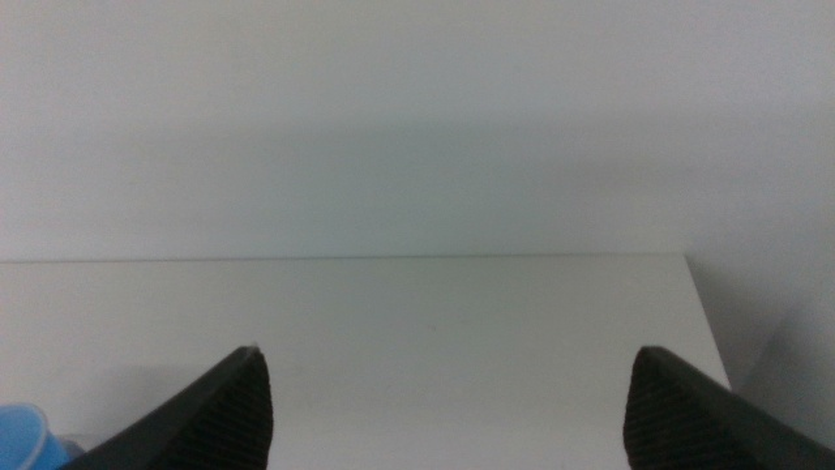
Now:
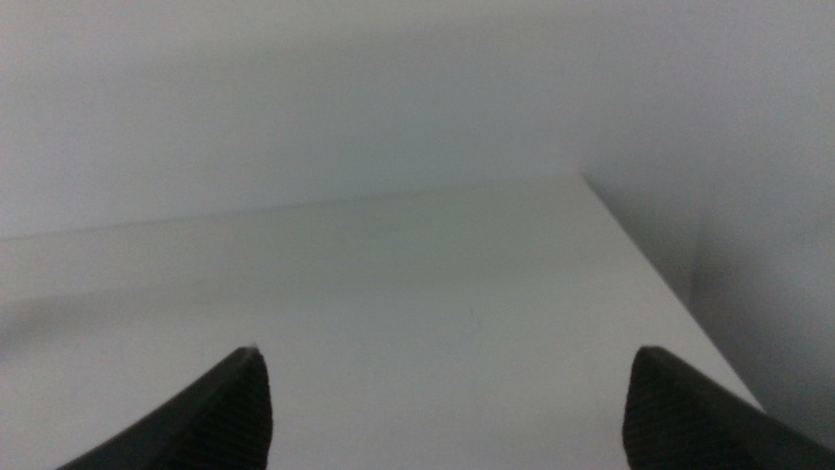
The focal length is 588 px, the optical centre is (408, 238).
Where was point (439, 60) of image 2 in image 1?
[556, 151]
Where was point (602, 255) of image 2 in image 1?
hidden
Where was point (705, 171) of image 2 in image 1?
[817, 261]
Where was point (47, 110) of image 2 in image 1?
[144, 170]
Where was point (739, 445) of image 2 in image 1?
on the gripper
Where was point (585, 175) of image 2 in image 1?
[689, 256]
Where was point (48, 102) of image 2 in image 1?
[146, 164]
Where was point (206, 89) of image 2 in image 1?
[307, 162]
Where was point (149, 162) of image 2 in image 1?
[245, 217]
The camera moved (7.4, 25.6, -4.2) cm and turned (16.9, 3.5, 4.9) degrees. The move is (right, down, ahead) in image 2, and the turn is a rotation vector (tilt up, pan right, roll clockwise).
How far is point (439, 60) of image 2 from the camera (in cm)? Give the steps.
In image 1: (556, 151)
Lens distortion: small
Without the rotation = (556, 151) rotated by (-16.9, -3.5, -4.9) degrees = (517, 315)
Shift in y = 315 - 60 = 255 px
Pixels from centre = 315 - 238 = 77 px
Depth = (focal length * move down - pixels from centre * move ahead) / shift = (588 * 25.6 - 77 * (-4.2)) / 255 = (15052.8 - (-323.4)) / 255 = 15376.2 / 255 = 60.3 cm
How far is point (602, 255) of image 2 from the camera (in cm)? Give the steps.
In image 1: hidden, so can't triangulate
Estimated depth ≈ 51.3 cm
